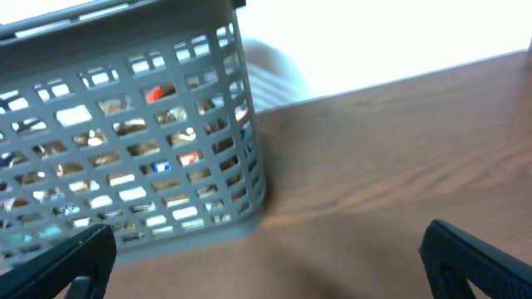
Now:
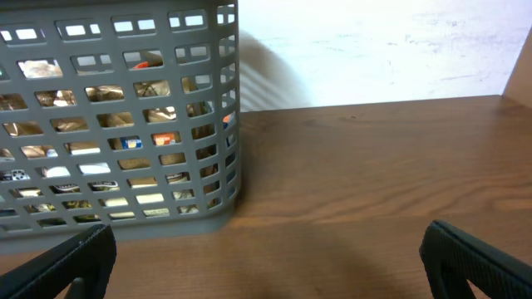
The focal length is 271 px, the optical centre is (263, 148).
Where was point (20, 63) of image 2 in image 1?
[57, 114]
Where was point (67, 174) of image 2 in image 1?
[110, 201]
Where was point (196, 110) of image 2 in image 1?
[213, 126]
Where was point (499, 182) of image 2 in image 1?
[531, 145]
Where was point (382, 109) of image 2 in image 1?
[398, 86]
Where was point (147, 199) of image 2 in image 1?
[182, 213]
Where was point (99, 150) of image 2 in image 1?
[133, 176]
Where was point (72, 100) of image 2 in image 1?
[103, 137]
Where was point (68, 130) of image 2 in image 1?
[104, 164]
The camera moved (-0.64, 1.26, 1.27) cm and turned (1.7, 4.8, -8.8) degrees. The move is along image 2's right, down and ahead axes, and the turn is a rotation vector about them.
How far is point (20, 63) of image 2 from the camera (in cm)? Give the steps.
In image 1: (57, 114)
Lens distortion: small
Corrected for the turn = (57, 114) rotated by (-1.7, -4.8, 8.8) degrees = (28, 85)
Shift in y = 85 − 63 = 22 px
Pixels from centre = 85 − 148 = -63 px
Depth = (focal length × move down − pixels from centre × move ahead) / shift = (271 × 1.26 − (-63) × 1.27) / 22 = (341.46 − (-80.01)) / 22 = 421.47 / 22 = 19.2 cm
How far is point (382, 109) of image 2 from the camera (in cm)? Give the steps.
In image 1: (398, 86)
Lens distortion: small
Corrected for the turn = (398, 86) rotated by (-1.7, -4.8, 8.8) degrees = (377, 115)
Shift in y = 115 − 109 = 6 px, too small to triangulate
Depth by eye ≈ 59.5 cm
